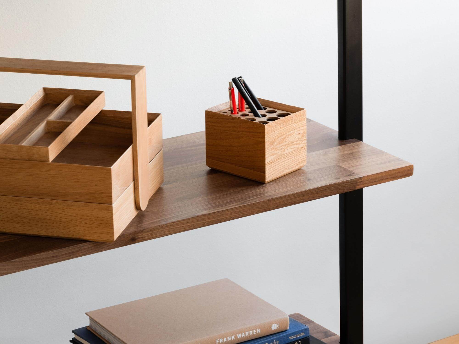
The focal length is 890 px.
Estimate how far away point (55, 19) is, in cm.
170.1
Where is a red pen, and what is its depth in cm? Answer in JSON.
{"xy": [232, 99], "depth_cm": 133.8}
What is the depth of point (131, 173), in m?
1.181
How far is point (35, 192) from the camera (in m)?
1.132
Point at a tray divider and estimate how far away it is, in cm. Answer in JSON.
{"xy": [43, 123], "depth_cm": 119.5}
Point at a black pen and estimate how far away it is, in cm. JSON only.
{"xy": [246, 96], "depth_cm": 135.2}
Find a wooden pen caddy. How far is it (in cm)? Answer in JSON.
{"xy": [256, 140], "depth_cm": 128.6}
